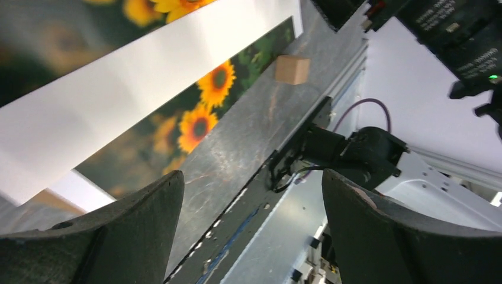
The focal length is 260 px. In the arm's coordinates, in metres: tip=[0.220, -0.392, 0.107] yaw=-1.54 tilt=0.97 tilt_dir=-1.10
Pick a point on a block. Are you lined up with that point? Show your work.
Block: at (293, 65)
Where the gripper would land, going straight down: (154, 130)
Gap right in the image ≈ 0.172 m
Gap up in the image ≈ 0.021 m
Image right, in the arm's axes = (cos(yaw), sin(yaw)) = (cos(-1.54), sin(-1.54)) = (0.031, -1.000)
Image up, in the arm's axes = (-sin(yaw), cos(yaw)) = (1.000, 0.031)
Move = gap right × image right + gap up × image up = 0.172 × (0.031, -1.000) + 0.021 × (1.000, 0.031) = (0.026, -0.171) m
Target = tip + move = (0.220, -0.392) + (0.026, -0.171) = (0.246, -0.563) m
Distance to move = √(0.026² + (-0.171)²) = 0.173 m
Lined up (within 0.02 m)? 0.173 ≥ 0.02, so no
